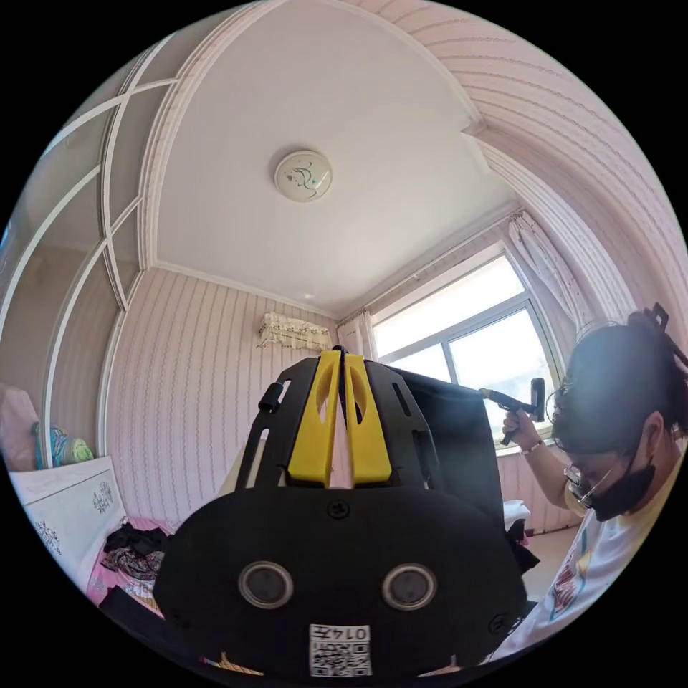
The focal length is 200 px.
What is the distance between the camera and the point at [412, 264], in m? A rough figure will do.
about 2.4 m
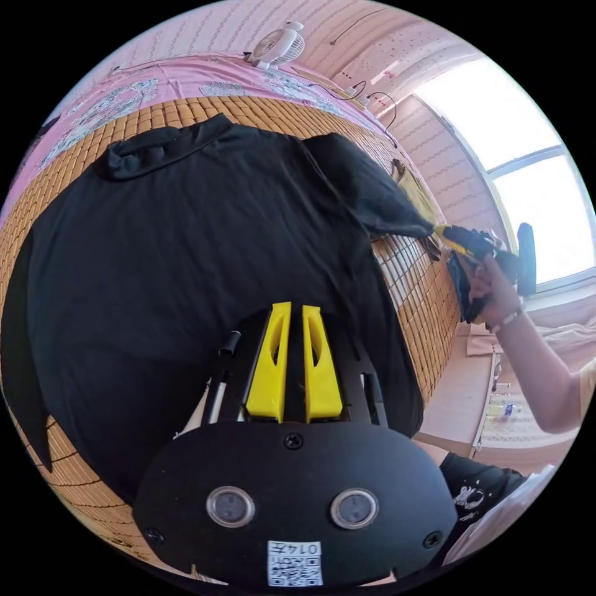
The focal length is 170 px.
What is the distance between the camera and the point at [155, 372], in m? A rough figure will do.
about 0.1 m
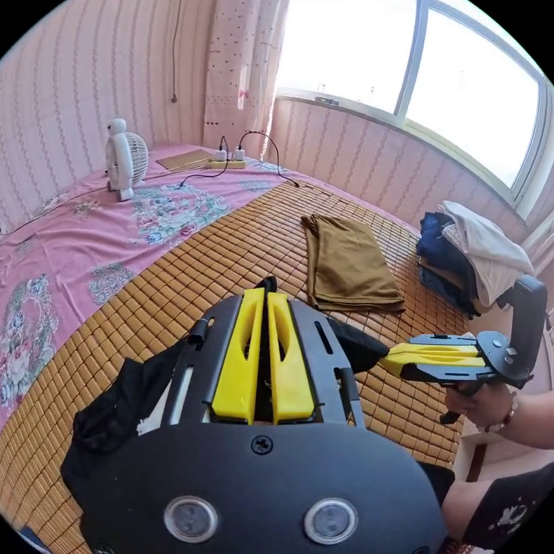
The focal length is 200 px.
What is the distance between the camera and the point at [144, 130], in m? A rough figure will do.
about 1.0 m
